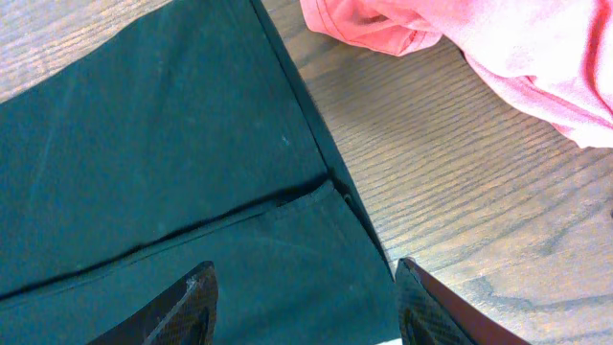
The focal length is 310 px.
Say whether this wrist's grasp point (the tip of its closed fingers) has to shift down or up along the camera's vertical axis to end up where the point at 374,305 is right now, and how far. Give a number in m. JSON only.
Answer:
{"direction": "down", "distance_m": 0.064}

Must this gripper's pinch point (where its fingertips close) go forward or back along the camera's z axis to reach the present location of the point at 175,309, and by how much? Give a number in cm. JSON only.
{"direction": "back", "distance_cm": 2.9}

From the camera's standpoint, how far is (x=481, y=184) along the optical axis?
8.74 inches

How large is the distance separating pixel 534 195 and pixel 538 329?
9.5 cm

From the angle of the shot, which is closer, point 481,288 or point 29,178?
point 481,288

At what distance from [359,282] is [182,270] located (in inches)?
5.48

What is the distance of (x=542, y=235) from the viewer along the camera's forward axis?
0.712 ft

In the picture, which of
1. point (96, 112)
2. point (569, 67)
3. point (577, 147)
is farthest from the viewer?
point (96, 112)

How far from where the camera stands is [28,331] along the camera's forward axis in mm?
261

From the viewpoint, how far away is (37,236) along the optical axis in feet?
0.860

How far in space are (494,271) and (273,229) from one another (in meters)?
0.163

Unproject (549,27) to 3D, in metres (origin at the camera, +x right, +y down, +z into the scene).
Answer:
(0.147, -0.086, 0.184)

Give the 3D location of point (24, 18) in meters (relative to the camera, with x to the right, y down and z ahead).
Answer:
(-0.239, -0.131, 0.265)

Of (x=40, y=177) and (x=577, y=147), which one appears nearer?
(x=577, y=147)

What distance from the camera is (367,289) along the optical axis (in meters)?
0.229

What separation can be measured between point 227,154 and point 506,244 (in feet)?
0.708

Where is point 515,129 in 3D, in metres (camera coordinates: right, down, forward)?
(0.151, -0.029, 0.219)

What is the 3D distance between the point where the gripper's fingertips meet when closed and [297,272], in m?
0.147

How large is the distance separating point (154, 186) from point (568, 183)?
12.12 inches

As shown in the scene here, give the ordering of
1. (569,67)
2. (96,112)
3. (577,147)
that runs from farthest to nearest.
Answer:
1. (96,112)
2. (577,147)
3. (569,67)

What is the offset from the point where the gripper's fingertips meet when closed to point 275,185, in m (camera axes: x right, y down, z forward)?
(-0.021, -0.024, 0.144)

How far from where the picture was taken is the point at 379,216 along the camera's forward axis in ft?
0.756

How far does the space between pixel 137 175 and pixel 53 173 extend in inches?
3.04

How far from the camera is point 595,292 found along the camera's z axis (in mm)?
213

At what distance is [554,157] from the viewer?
8.52 inches

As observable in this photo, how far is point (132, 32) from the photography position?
253 millimetres
